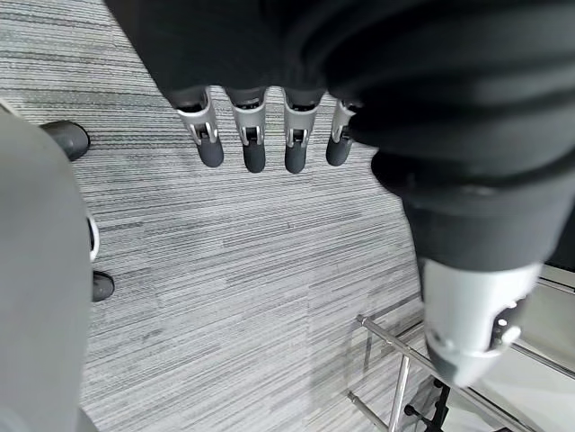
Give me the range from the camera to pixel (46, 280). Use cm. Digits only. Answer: 11.4
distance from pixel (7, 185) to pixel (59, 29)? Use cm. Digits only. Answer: 49.8
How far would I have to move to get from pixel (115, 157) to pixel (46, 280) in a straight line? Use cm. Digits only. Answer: 48.5
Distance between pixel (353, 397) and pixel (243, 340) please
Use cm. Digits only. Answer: 69.7
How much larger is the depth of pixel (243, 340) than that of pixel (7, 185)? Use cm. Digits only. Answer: 69.1
